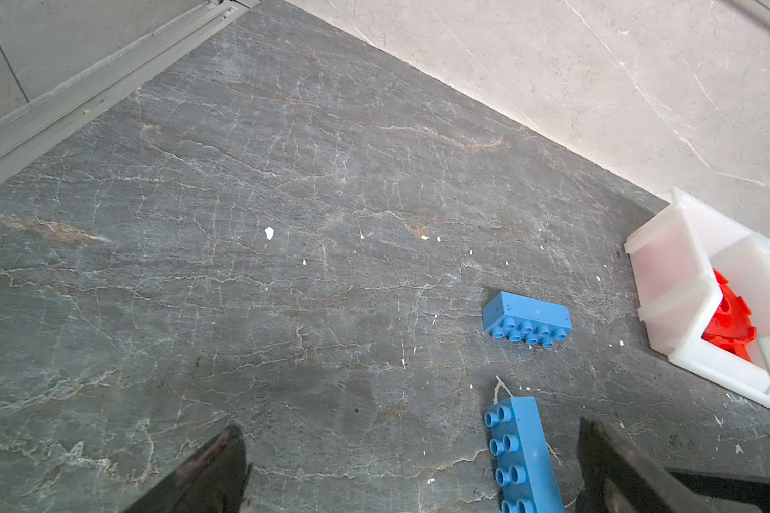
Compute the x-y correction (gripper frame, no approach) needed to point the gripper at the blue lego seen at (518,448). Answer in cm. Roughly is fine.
6cm to the right and 11cm down
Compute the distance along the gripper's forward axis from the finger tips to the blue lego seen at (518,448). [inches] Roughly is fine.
3in
